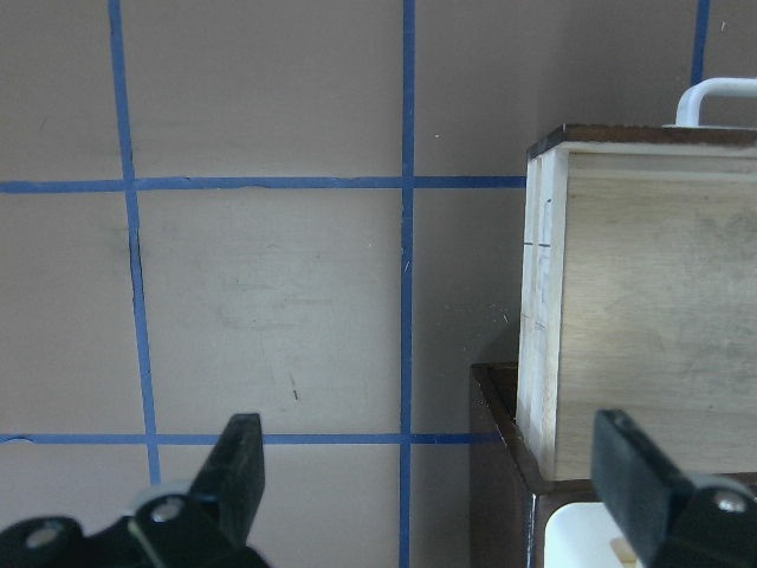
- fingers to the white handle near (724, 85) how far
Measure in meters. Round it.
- approximately 0.29m
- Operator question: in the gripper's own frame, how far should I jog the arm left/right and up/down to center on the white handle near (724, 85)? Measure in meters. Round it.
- 0.18m right / 0.12m up
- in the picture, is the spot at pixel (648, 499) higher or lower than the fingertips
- lower
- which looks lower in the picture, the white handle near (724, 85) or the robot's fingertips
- the robot's fingertips
